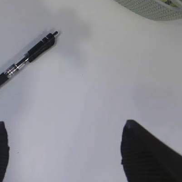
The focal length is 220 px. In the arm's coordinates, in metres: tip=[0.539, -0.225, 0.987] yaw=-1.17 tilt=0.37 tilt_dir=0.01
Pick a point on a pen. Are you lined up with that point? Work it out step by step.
Pen: at (16, 66)
Where the gripper would land: (40, 87)
Gap right in the picture ≈ -0.033 m
Gap up in the picture ≈ 0.029 m
Picture right, in the arm's axes = (cos(yaw), sin(yaw)) = (cos(-1.17), sin(-1.17)) = (0.390, -0.921)
Picture up, in the arm's axes = (-sin(yaw), cos(yaw)) = (0.921, 0.390)
Move = gap right · picture right + gap up · picture up = -0.033 · (0.390, -0.921) + 0.029 · (0.921, 0.390) = (0.014, 0.042) m
New position = tip + move = (0.539, -0.225) + (0.014, 0.042) = (0.553, -0.183) m
Distance to move = √(0.014² + 0.042²) = 0.044 m
Lined up (within 0.02 m)? 0.044 ≥ 0.02, so no
